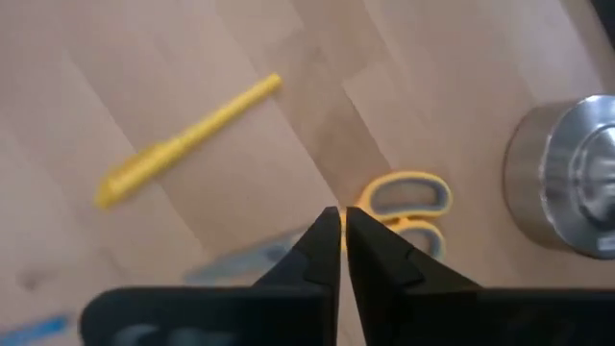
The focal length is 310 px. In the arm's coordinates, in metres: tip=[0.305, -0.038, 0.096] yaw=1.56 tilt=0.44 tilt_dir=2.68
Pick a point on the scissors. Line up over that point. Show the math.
Scissors: pixel (404, 204)
Spot straight below the gripper: (291, 203)
Gap right in the picture ~ 0.086 m
Gap up in the picture ~ -0.001 m
Picture right, in the arm's axes = (cos(yaw), sin(yaw)) = (cos(1.56), sin(1.56)) = (0.011, 1.000)
Picture up, in the arm's axes = (-sin(yaw), cos(yaw)) = (-1.000, 0.011)
Move = gap right * picture right + gap up * picture up = 0.086 * (0.011, 1.000) + (-0.001) * (-1.000, 0.011) = (0.002, 0.086) m
Target = tip + move = (0.305, -0.038) + (0.002, 0.086) = (0.307, 0.048) m
Distance to move = sqrt(0.002**2 + 0.086**2) = 0.086 m
Lined up before moving (within 0.02 m)? 0.086 >= 0.02, so no
